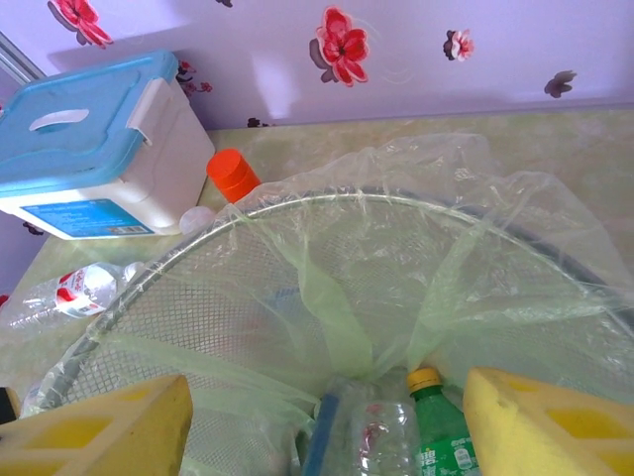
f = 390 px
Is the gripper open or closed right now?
The gripper is open, with a wide gap between its yellow fingers.
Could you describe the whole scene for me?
A gripper with yellow fingers is held over a round mesh bin lined with a thin, pale green plastic bag, with some bottles inside. Behind the bin are a white container with a blue lid, a clear plastic bottle lying on its side and something with an orange-red cap. The wall at the back is pale purple with red flowers.
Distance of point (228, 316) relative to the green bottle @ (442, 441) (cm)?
21.0
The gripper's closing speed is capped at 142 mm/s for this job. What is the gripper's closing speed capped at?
142 mm/s
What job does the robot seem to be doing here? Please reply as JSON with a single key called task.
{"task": "putting empty bottles into a lined mesh bin"}
